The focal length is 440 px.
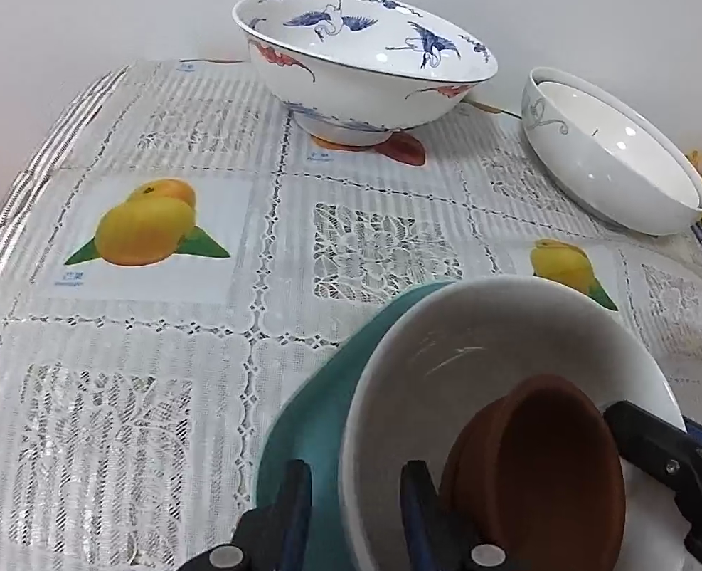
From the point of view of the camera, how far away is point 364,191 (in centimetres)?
26.7

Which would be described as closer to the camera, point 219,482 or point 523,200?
point 219,482

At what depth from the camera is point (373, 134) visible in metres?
0.29

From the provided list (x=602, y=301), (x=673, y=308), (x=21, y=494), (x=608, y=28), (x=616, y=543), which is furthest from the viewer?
(x=608, y=28)

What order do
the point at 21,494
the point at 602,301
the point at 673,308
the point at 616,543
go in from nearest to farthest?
1. the point at 616,543
2. the point at 21,494
3. the point at 602,301
4. the point at 673,308

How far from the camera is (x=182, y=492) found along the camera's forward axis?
0.465 feet

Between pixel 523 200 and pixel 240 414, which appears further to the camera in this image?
pixel 523 200

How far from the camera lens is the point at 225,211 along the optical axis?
0.23 m

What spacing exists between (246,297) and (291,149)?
4.97 inches

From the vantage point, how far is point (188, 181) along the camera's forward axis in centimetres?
24.4

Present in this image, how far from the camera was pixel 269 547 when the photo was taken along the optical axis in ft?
0.24

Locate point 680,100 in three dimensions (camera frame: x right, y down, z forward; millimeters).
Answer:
(380, -242, 376)

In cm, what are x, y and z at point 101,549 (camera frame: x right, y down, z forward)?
(-9.4, 9.2, 12.0)

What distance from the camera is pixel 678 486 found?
0.09m

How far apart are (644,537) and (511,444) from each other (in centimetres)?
6.4

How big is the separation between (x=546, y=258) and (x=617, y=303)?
2.57 inches

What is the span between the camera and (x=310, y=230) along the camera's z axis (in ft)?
0.78

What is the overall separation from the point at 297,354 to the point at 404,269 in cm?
7.8

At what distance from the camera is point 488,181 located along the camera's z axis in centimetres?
30.7

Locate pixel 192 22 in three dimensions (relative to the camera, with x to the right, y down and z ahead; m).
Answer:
(-0.139, -0.245, 0.327)

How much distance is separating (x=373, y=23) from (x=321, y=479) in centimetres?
35.1

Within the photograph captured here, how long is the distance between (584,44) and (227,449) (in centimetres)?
46.4

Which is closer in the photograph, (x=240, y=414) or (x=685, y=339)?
(x=240, y=414)
